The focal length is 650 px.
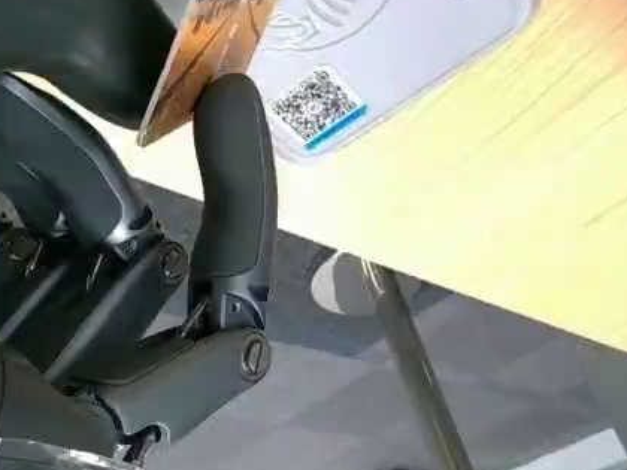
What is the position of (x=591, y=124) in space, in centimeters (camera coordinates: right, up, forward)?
(10.3, 4.2, 26.2)

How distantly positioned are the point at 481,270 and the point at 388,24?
7.63 inches

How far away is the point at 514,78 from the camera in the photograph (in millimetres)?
232

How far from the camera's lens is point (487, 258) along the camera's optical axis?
325 millimetres

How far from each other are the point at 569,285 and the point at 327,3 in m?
0.261

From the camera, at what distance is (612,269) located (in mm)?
363

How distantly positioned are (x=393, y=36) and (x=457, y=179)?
4.39 inches

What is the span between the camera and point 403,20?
16.5 centimetres

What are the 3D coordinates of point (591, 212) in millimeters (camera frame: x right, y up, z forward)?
(122, 10, 313)

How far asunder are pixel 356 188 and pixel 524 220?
0.293 ft

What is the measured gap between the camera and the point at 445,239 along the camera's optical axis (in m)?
0.304

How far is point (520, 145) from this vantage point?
10.27 inches

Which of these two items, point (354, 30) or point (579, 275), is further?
point (579, 275)

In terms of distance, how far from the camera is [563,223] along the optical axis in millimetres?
316

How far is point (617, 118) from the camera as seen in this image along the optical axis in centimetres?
26.2

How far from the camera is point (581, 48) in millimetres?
228

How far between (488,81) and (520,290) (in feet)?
0.528

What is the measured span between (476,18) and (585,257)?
0.211 m

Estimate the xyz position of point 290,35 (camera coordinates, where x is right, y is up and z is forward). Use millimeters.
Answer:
(-6, 50, 161)
